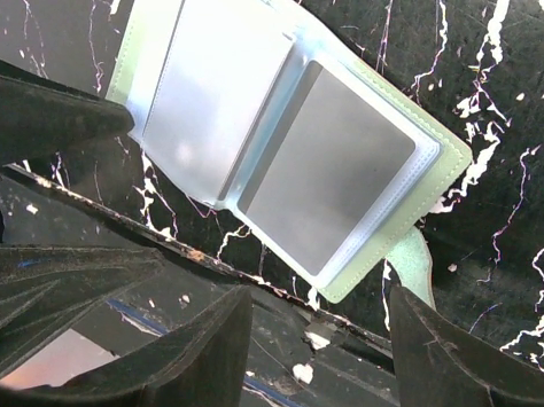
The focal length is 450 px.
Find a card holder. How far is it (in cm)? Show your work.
Pixel: (276, 130)
Endpoints: (134, 7), (403, 234)
Span in pixels = √((403 - 134)² + (234 - 7)²) = 352 px
Real span ≈ 16.5 cm
Distance from the camera = focal length × real span / span in pixels = 450 × 16.5 / 352 = 21.1 cm
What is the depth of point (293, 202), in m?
0.206
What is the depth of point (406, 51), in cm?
16.7
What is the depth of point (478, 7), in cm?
15.1
